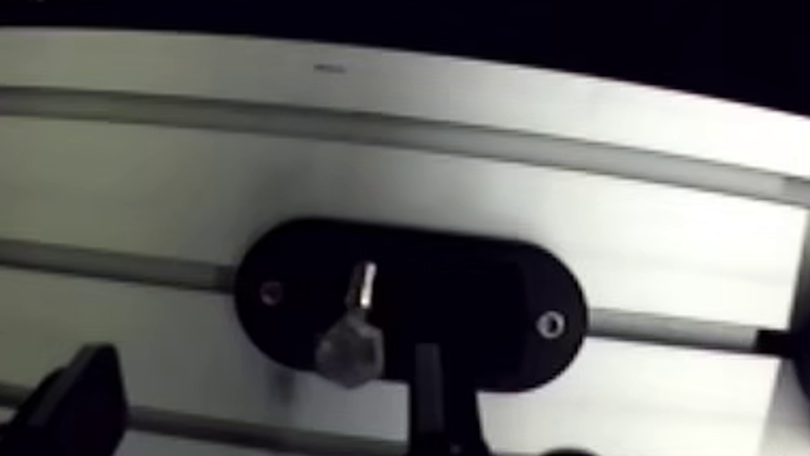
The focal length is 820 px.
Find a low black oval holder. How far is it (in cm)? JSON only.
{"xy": [478, 295], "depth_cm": 23.3}
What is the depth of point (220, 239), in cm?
24.4
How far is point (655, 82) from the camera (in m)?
0.235
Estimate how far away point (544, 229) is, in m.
0.242
